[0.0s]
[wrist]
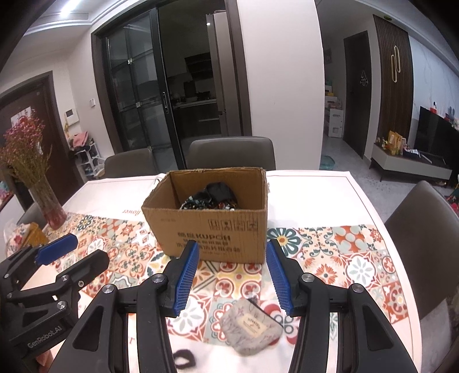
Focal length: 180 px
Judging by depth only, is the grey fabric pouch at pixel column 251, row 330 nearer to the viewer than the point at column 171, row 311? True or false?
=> False
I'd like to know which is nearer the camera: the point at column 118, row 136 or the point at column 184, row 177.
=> The point at column 184, row 177
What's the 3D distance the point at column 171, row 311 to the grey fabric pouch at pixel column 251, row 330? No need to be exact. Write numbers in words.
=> Two hundred forty-four millimetres
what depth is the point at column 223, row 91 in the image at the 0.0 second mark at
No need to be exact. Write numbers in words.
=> One thousand three hundred ninety-two millimetres
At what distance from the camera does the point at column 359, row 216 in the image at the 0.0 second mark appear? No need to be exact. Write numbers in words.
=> Four hundred sixteen millimetres
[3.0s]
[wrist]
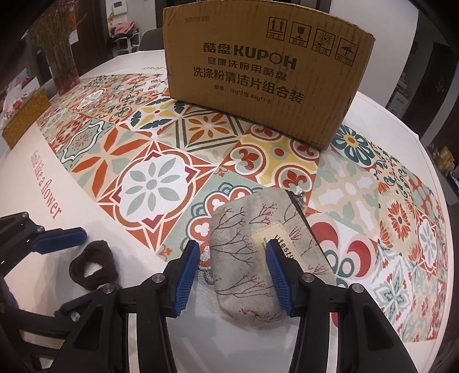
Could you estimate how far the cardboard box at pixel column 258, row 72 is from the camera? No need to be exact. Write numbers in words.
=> One hundred forty-five millimetres
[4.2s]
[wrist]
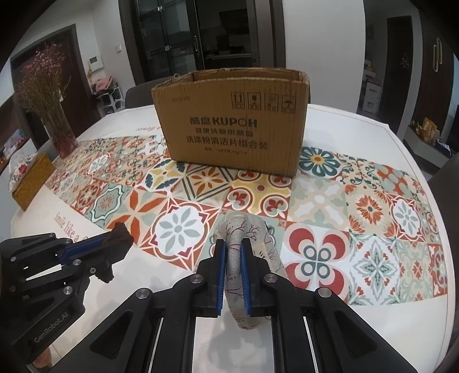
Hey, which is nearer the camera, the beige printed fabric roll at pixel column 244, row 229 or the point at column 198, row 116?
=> The beige printed fabric roll at pixel column 244, row 229
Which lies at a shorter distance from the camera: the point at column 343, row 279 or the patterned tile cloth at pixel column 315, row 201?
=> The point at column 343, row 279
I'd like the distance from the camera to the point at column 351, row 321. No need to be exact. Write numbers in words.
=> Forty-four millimetres
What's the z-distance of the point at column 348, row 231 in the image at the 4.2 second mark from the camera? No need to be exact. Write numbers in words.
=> One hundred ninety-nine millimetres
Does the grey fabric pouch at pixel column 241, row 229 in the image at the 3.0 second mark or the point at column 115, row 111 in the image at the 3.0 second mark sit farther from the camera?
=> The point at column 115, row 111 in the image at the 3.0 second mark
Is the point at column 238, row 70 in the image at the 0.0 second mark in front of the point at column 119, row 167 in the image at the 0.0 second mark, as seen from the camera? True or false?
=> False
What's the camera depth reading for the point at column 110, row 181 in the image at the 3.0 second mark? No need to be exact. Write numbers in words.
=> One hundred fifty-three millimetres
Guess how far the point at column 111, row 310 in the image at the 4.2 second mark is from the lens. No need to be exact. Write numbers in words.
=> One hundred fifty-three millimetres
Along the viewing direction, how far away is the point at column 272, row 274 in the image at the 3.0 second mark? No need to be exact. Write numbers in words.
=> Ninety-eight millimetres
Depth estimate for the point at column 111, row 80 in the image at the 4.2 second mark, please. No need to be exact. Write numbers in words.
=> One thousand three hundred eighty-five millimetres
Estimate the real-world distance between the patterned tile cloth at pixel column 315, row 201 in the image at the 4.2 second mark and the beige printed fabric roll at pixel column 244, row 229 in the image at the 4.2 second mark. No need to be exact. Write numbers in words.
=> One hundred sixty-three millimetres
